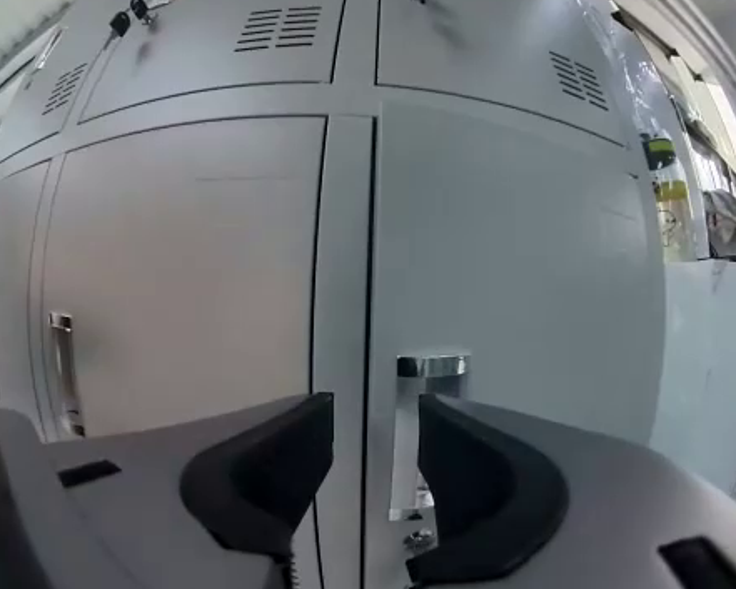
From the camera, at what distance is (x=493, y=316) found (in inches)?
5.91

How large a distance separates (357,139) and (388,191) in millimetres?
40

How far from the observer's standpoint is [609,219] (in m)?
0.155

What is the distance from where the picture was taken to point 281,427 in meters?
0.071

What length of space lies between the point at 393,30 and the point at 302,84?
0.094m

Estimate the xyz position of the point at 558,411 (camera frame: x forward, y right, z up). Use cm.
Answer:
(15.5, 14.0, -9.1)

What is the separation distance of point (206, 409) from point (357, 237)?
0.486 ft

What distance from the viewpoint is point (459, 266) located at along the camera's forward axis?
0.486 feet

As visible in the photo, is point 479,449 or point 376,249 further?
point 376,249

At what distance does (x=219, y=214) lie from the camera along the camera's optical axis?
14.1cm

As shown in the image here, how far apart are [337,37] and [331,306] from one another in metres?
0.207

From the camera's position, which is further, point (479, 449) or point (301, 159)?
point (301, 159)

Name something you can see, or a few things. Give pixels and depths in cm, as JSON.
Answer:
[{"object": "steel door", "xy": [516, 276], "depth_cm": 15.0}]

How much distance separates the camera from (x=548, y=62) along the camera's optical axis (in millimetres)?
148

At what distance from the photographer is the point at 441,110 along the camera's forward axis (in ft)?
0.472

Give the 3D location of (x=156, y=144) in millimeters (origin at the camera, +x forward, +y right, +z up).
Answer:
(139, -161, 107)

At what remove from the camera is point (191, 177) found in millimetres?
140

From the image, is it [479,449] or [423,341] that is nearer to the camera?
[479,449]
